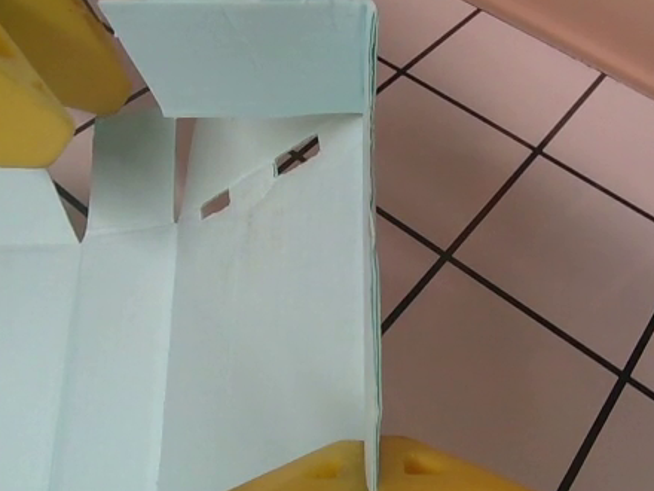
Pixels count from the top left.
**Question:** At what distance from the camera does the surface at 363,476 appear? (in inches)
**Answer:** The depth is 3.0 in.

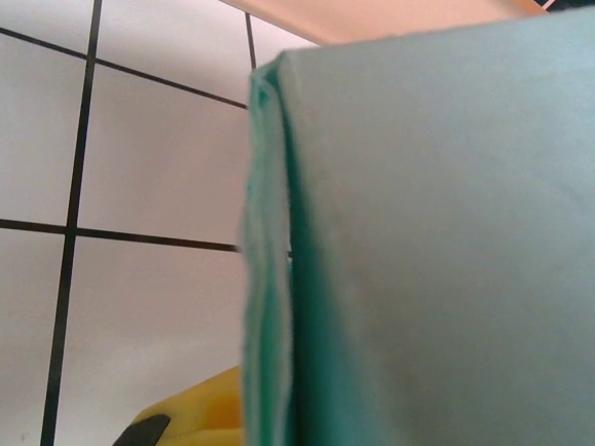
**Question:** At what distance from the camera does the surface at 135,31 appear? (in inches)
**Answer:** The depth is 9.4 in.

